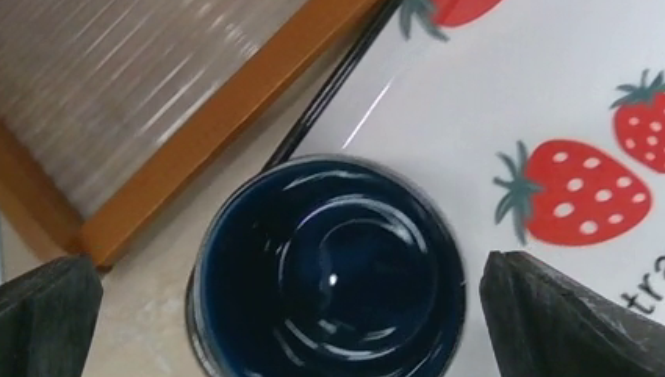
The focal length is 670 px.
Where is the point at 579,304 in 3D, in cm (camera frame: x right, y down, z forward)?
(3.9, 1.8, 10.8)

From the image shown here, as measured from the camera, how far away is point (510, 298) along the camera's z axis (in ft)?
0.46

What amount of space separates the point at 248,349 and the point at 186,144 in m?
0.10

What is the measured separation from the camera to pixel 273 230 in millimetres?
266

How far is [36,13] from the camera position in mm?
337

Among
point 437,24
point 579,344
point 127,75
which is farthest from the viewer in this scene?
point 127,75

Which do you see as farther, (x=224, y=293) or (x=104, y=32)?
(x=104, y=32)

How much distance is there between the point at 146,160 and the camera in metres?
0.30

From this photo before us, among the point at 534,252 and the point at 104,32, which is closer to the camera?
the point at 534,252

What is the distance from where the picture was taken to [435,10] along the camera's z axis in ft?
0.99

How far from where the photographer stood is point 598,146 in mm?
291

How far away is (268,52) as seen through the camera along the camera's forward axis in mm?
293

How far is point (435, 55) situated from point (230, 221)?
0.13 meters

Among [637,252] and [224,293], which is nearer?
[224,293]

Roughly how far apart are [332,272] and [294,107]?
78 millimetres

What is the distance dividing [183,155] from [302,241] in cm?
6.5

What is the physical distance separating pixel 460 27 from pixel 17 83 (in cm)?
22.1

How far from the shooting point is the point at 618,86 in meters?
0.29

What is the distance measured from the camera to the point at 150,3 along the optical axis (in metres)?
0.33

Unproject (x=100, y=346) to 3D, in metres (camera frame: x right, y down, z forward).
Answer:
(-0.110, 0.075, 0.322)

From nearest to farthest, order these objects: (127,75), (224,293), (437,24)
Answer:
(224,293)
(437,24)
(127,75)

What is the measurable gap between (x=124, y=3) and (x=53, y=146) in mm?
79

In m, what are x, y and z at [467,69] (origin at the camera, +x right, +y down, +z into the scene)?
(0.060, -0.054, 0.301)
